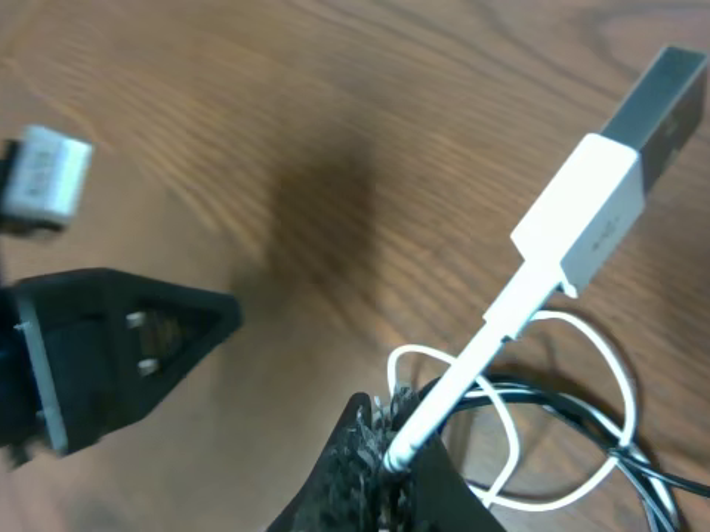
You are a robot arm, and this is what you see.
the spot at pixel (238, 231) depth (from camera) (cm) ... 36.0
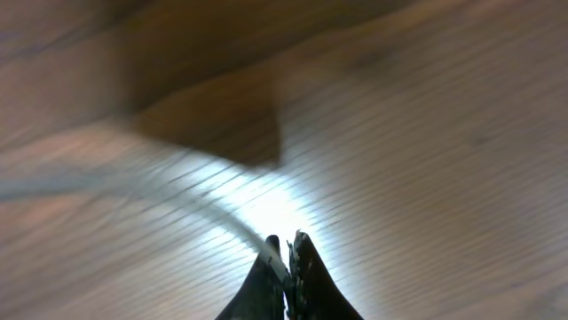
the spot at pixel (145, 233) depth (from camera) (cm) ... 12.1
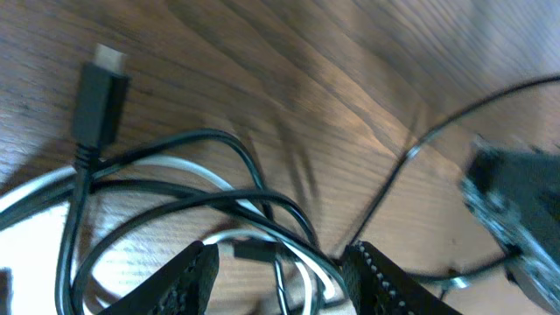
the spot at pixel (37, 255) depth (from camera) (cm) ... 10.5
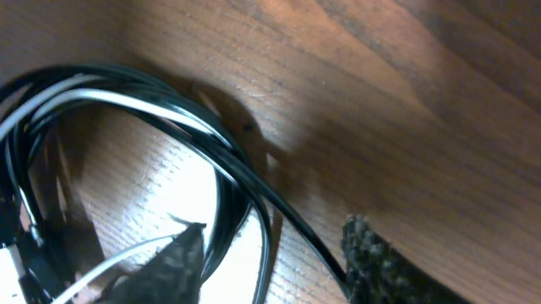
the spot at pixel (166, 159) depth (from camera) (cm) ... 12.2
